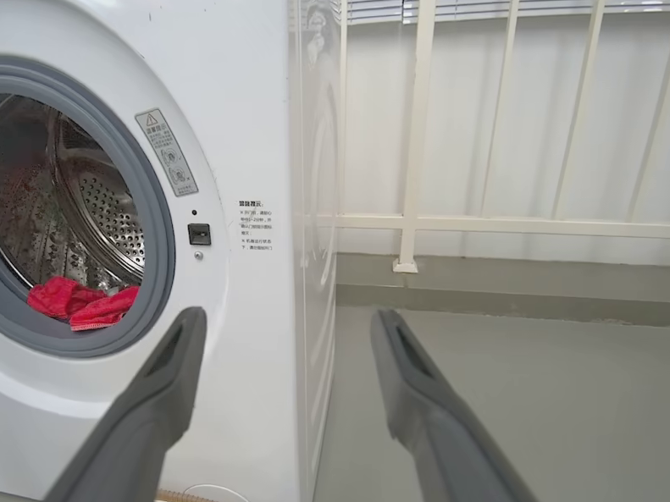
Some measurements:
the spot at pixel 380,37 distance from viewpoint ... 115 centimeters.
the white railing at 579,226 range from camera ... 122 centimeters.
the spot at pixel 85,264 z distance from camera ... 70 centimeters.
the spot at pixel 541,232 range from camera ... 123 centimeters.
